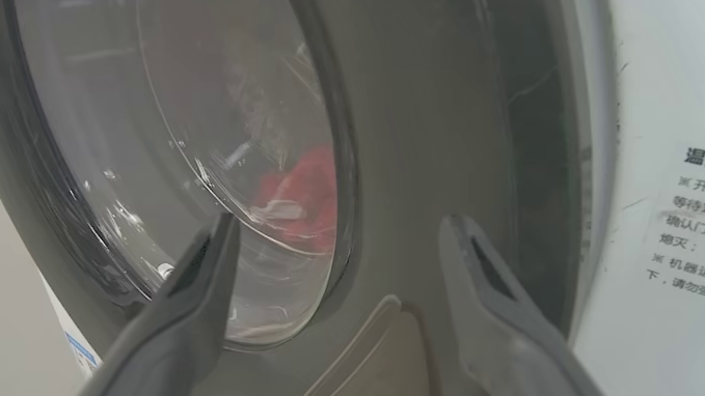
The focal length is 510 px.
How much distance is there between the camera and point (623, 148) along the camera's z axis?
14.2 centimetres

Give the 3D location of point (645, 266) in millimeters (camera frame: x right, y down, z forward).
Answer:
(85, 20, 154)

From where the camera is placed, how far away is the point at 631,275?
0.516ft

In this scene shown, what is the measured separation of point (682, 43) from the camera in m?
0.123

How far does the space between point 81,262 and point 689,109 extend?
37.4cm

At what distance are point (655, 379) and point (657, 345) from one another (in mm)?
13

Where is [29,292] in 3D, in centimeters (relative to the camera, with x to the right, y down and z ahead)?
(-51.7, 15.4, 79.4)

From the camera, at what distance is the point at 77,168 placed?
36.1 centimetres

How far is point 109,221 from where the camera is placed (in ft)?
1.206

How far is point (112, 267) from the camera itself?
36.3 centimetres

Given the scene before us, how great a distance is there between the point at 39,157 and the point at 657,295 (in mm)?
378

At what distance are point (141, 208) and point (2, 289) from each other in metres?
0.607

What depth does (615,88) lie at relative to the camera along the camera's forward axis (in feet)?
0.450

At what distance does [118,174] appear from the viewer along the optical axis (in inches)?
14.56

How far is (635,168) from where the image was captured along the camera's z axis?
14.2 centimetres

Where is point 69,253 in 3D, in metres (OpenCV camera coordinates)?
(-0.208, 0.041, 0.364)
